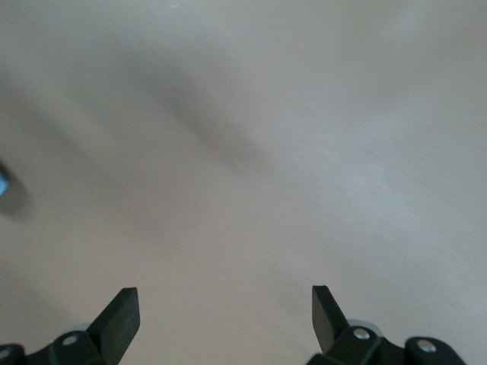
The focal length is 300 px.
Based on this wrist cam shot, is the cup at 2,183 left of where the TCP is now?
yep
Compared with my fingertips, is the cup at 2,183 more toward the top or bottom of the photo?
top
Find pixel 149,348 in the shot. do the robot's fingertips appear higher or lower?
higher
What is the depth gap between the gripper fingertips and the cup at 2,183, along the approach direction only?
about 217 mm
